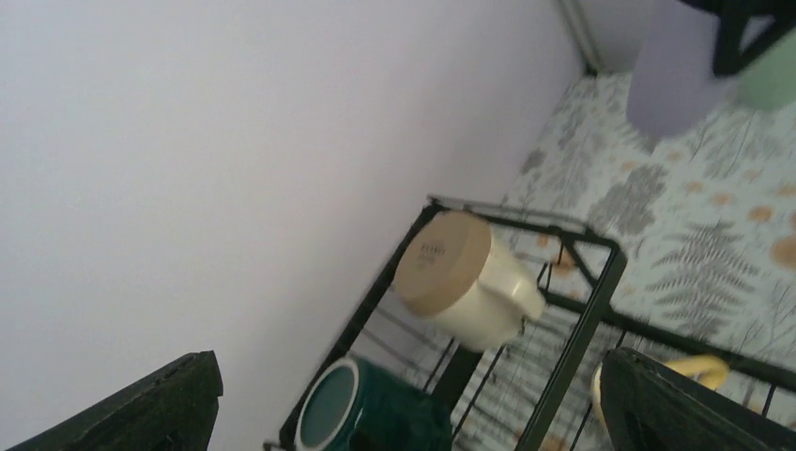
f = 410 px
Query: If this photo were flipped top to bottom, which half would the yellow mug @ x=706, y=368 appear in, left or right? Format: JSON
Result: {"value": "right"}
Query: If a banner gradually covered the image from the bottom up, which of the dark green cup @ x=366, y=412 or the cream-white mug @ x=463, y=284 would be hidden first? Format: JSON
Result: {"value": "the dark green cup"}
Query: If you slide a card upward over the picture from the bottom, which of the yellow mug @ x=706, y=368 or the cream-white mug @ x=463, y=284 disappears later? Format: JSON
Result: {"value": "the cream-white mug"}
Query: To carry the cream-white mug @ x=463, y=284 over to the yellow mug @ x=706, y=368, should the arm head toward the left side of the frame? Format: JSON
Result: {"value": "no"}
